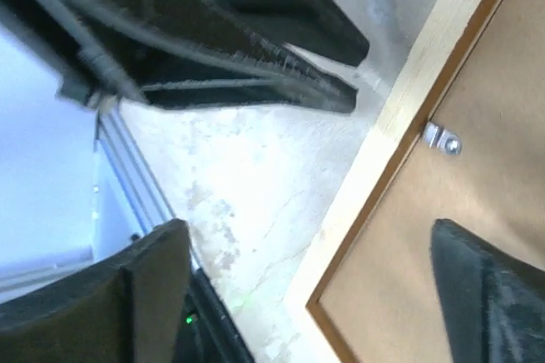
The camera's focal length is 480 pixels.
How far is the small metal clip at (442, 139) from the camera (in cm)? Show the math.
Real size ≈ 1.6 cm
Opposite edges: (423, 131), (461, 148)
Size in pixels = √((461 − 423)² + (148 − 131)²) = 42 px
Distance = focal length × real size ÷ size in pixels = 480 × 1.6 ÷ 42 = 18.3 cm
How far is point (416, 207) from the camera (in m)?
0.186
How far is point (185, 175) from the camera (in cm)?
39.1
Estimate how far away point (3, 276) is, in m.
0.613
